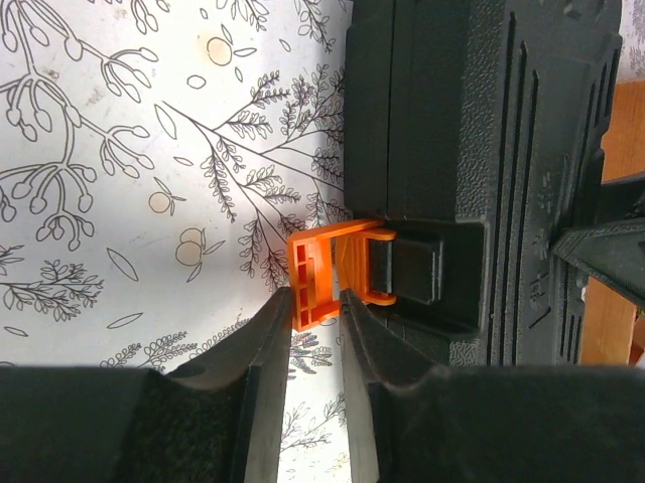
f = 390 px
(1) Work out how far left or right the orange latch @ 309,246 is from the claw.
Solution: Left: 2mm
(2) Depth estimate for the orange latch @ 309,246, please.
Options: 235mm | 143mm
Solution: 143mm
